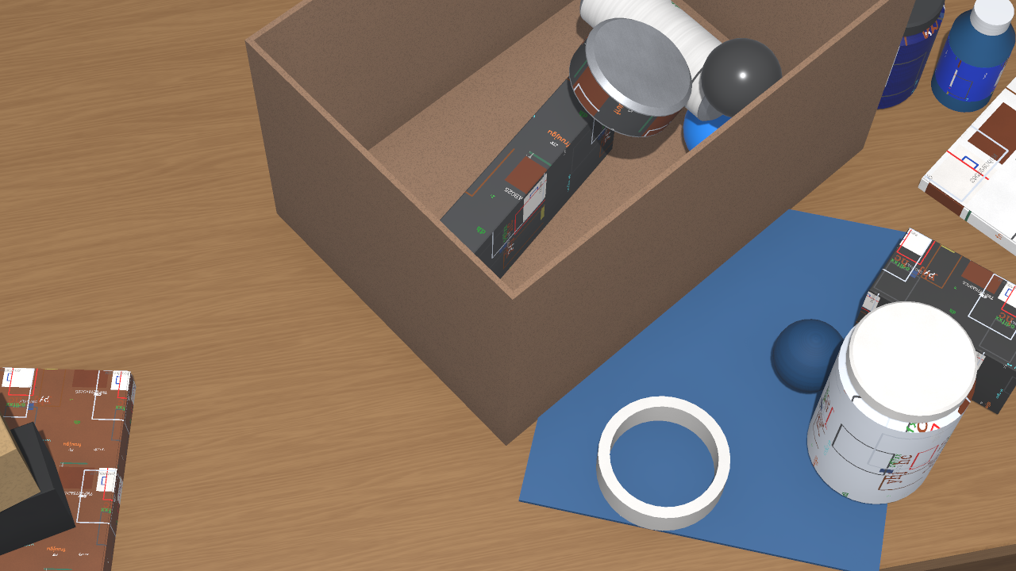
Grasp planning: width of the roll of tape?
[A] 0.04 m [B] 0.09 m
B
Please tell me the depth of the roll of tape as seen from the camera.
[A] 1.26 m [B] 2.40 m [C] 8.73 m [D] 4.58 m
A
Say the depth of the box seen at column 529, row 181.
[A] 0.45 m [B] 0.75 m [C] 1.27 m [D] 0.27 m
C
